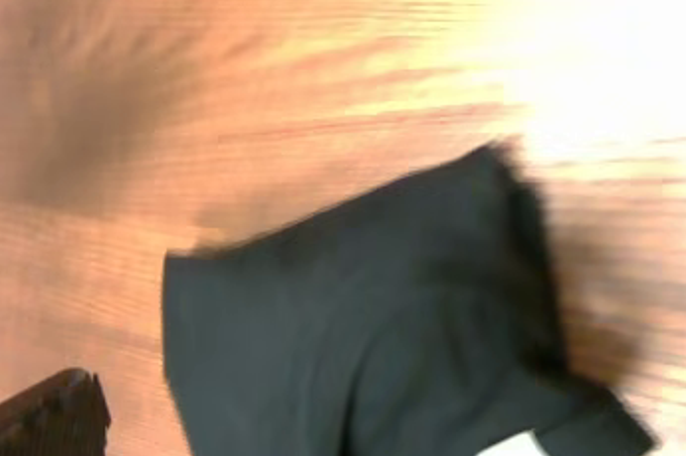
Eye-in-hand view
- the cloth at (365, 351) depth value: 294 millimetres.
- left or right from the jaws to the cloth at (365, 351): Left.
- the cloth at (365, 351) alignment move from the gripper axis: Left: 18 millimetres, down: 127 millimetres.
